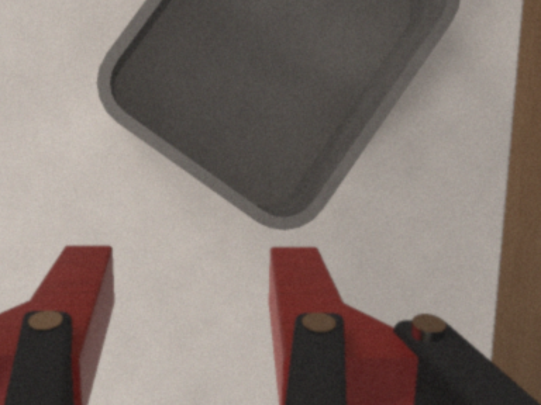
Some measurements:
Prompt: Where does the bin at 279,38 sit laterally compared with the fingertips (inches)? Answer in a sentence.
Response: Centering the tool tip on the bin at 279,38 calls for a sideways translation of 1.6 inches to the right.

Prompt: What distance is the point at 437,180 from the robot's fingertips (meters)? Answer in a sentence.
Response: Right now, the point at 437,180 is 0.383 meters from the gripper tips.

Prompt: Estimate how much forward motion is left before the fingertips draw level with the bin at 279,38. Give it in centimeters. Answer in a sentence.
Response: Along the gripper's pointing direction, the bin at 279,38 lies ahead of the fingertips by 35.1 centimeters.

